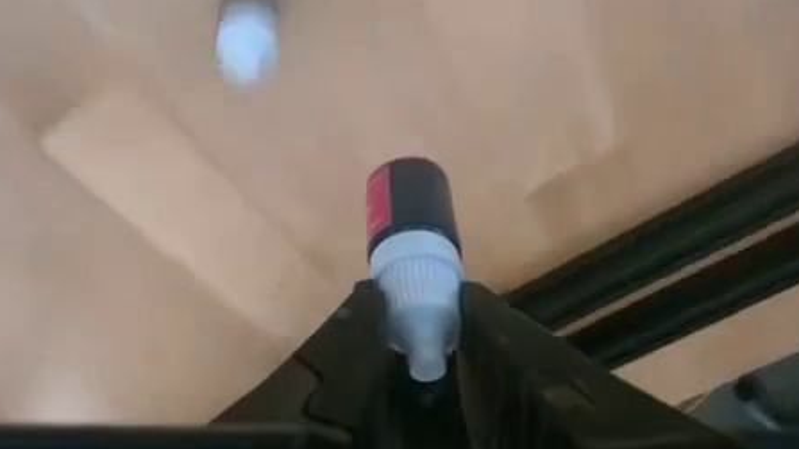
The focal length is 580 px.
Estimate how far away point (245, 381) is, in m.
0.298
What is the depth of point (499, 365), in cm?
7.9
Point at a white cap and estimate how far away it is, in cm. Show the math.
Pixel: (245, 42)
Edge pixels: (217, 42), (277, 42)
Size in pixels = 277 - 217 = 60 px
Actual size ≈ 1.6 cm
Depth = focal length * actual size / size in pixels = 580 * 1.6 / 60 = 15.5 cm
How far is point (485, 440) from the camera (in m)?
0.087
